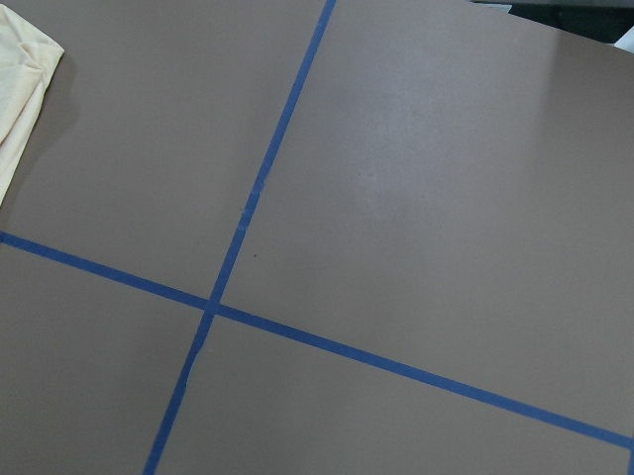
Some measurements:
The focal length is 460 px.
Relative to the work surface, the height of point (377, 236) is zero millimetres.
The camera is four hundred twenty-four millimetres above the work surface.
